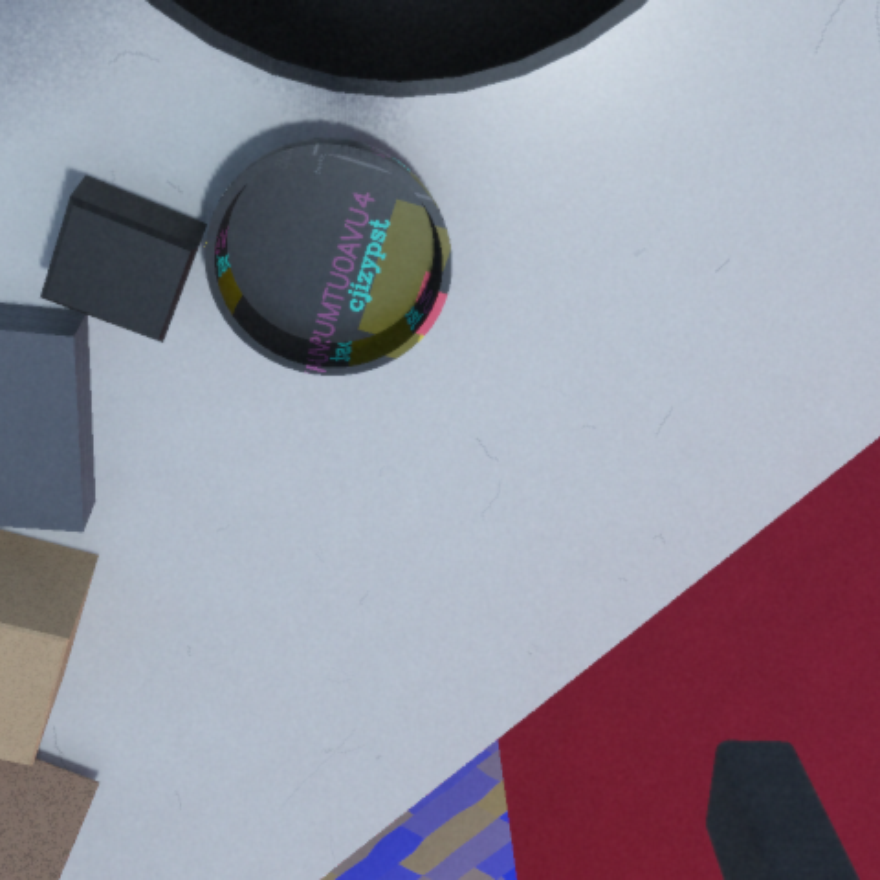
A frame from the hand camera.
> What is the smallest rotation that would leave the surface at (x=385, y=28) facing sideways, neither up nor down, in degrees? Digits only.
32
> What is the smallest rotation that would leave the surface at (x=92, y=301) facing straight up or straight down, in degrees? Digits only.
1
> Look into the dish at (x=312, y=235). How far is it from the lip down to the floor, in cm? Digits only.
1.1
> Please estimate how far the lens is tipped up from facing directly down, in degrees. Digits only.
32
